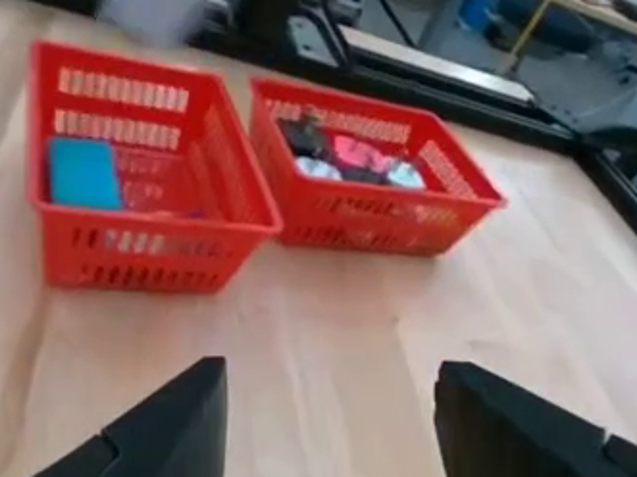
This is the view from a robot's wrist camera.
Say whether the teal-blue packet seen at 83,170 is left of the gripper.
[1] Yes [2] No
1
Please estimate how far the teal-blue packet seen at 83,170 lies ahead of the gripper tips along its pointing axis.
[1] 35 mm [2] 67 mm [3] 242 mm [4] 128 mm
3
